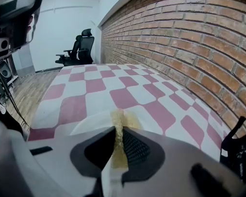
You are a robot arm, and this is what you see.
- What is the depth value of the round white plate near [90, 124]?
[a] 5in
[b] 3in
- a
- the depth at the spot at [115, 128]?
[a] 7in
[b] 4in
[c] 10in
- b
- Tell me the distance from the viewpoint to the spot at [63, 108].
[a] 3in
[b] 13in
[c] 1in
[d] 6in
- d
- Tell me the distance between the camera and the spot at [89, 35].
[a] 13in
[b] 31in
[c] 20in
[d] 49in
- d
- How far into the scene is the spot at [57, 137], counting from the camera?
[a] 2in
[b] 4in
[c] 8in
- b
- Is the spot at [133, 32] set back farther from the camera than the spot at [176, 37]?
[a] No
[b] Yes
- b
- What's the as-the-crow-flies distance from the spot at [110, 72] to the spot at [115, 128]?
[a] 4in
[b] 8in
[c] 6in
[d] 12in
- d
